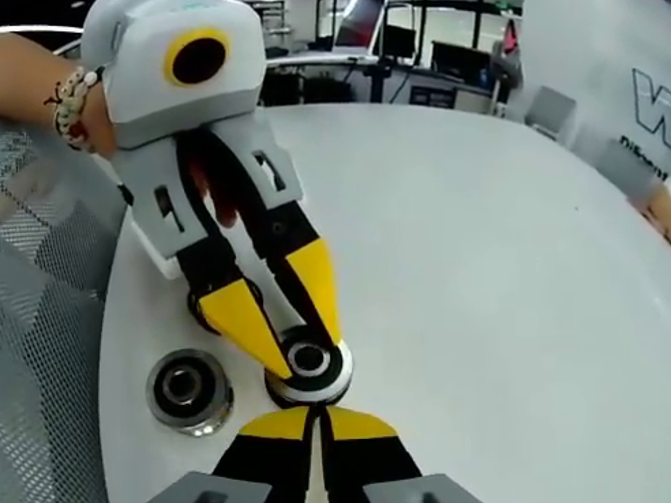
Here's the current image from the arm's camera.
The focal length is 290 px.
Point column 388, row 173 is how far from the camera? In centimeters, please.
around 32.4 cm
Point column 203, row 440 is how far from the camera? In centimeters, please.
around 10.4 cm
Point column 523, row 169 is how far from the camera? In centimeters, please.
around 42.6 cm
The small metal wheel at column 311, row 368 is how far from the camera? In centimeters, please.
around 12.3 cm
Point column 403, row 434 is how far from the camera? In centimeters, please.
around 11.8 cm
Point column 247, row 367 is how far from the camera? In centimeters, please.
around 13.8 cm
